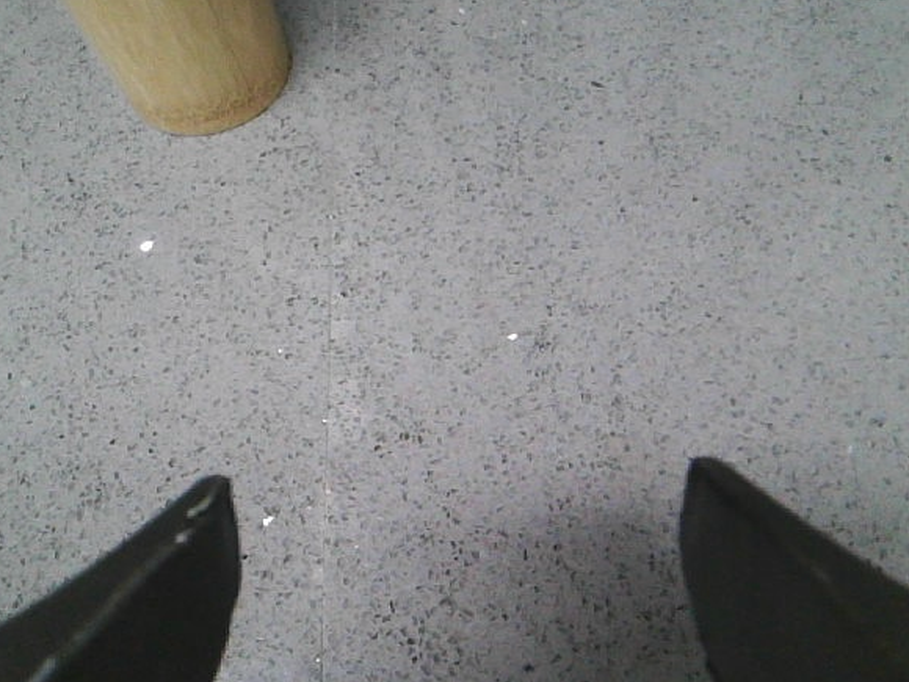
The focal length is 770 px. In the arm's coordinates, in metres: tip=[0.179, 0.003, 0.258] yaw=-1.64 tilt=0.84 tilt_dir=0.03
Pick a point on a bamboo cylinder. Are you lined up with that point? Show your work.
Bamboo cylinder: pixel (185, 30)
Where the gripper would land if it went straight down: (524, 629)
Offset right in the picture ≈ -0.117 m
Offset up in the picture ≈ 0.213 m
Picture right, in the arm's axes = (cos(yaw), sin(yaw)) = (cos(-1.64), sin(-1.64)) = (-0.069, -0.998)
Picture up, in the arm's axes = (-sin(yaw), cos(yaw)) = (0.998, -0.069)
Move = offset right × picture right + offset up × picture up = -0.117 × (-0.069, -0.998) + 0.213 × (0.998, -0.069) = (0.221, 0.102) m
New position = tip + move = (0.179, 0.003) + (0.221, 0.102) = (0.400, 0.105) m
Distance to move = √(0.221² + 0.102²) = 0.243 m
Lined up (within 0.02 m)? 0.243 ≥ 0.02, so no
